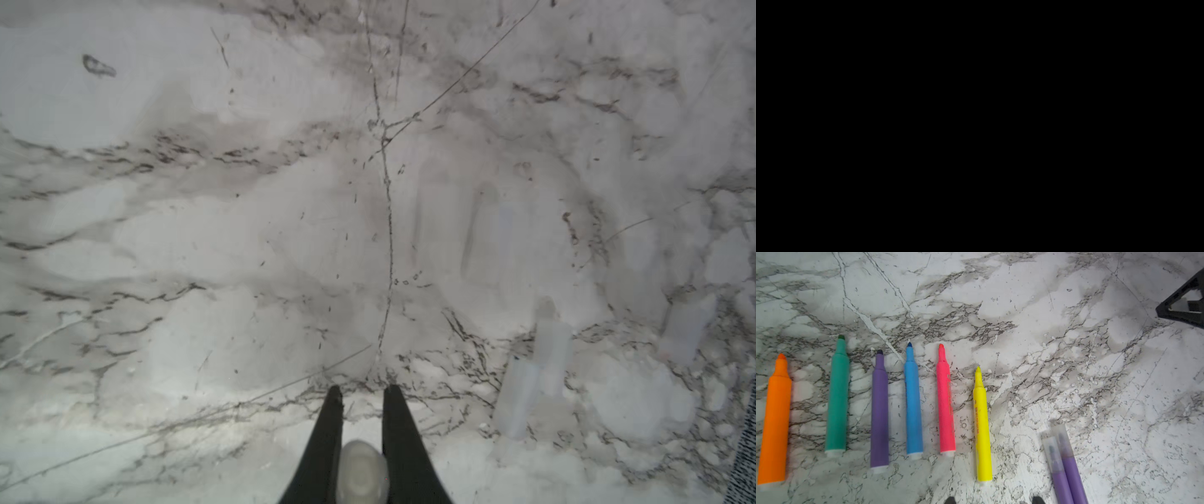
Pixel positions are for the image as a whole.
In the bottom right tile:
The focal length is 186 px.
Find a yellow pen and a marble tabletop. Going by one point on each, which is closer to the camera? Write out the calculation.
Yellow pen: at (982, 429), depth ≈ 19.7 cm
Marble tabletop: at (1094, 316), depth ≈ 28.1 cm
Depths: 19.7 < 28.1
Answer: yellow pen
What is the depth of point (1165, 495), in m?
0.22
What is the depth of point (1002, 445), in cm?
20.9
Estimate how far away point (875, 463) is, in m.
0.17
